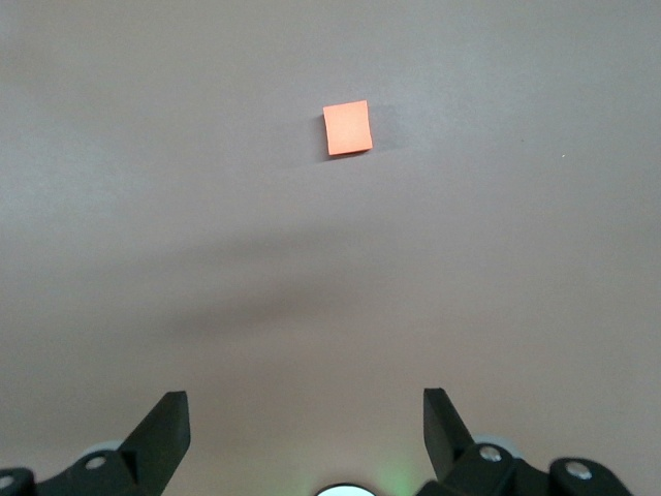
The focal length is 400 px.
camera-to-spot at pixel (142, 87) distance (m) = 0.579
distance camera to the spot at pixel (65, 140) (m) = 0.595
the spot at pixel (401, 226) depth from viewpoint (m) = 0.612
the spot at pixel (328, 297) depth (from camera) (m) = 0.635
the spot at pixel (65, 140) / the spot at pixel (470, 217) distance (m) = 0.622
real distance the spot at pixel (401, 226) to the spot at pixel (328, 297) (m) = 0.158
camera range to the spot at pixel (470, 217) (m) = 0.607
